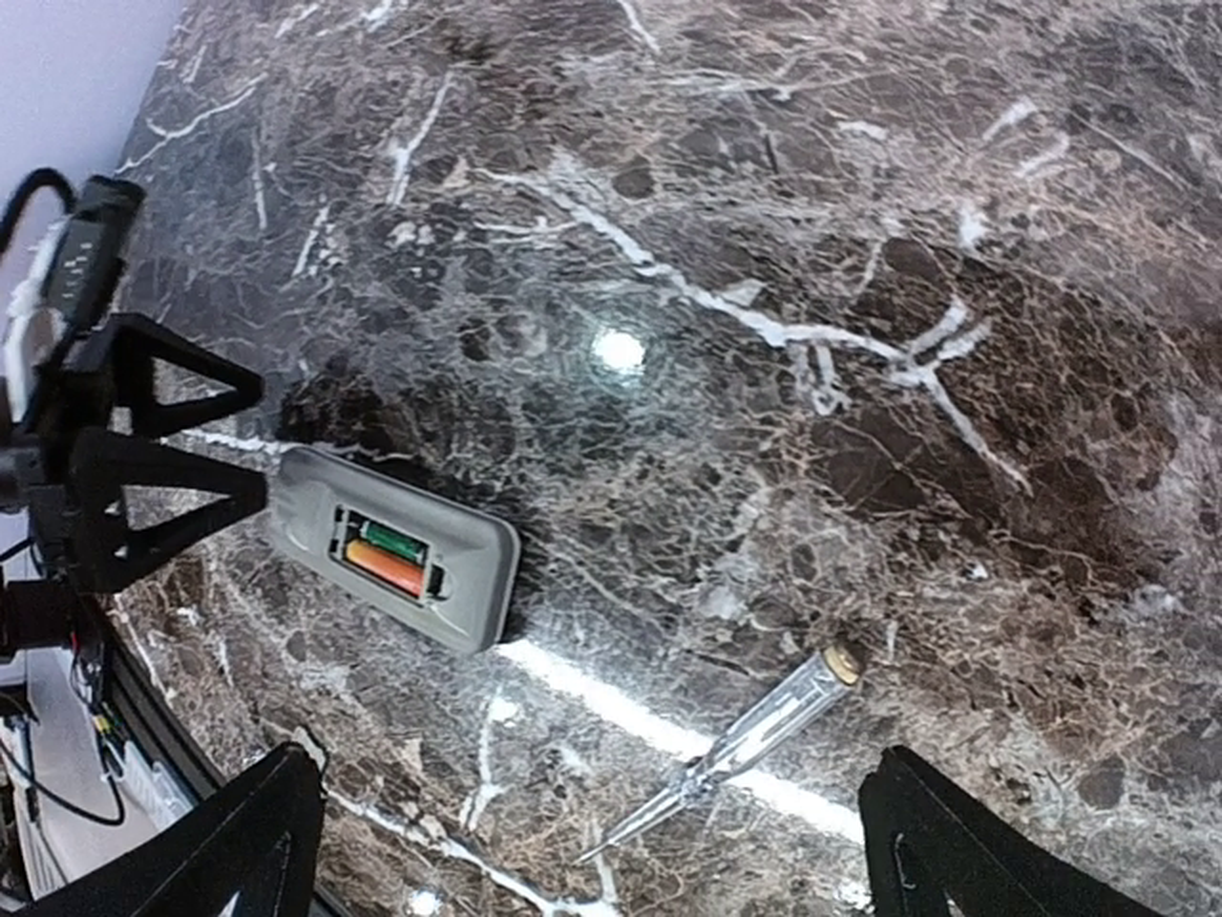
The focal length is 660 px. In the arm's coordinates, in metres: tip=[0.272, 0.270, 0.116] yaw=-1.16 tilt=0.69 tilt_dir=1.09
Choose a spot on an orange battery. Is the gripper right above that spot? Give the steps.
Orange battery: pixel (371, 558)
Where the gripper would land: (758, 653)
Error right in the image ≈ -0.143 m
Error up in the image ≈ 0.025 m
Image right, in the arm's axes = (cos(yaw), sin(yaw)) = (cos(-1.16), sin(-1.16)) = (0.399, -0.917)
Image up, in the arm's axes = (-sin(yaw), cos(yaw)) = (0.917, 0.399)
Move = error right × image right + error up × image up = -0.143 × (0.399, -0.917) + 0.025 × (0.917, 0.399) = (-0.034, 0.141) m
Goal = tip + move = (0.272, 0.270) + (-0.034, 0.141) = (0.238, 0.411) m
Length of the move = √((-0.034)² + 0.141²) = 0.145 m
Lined up (within 0.02 m)? 0.145 ≥ 0.02, so no
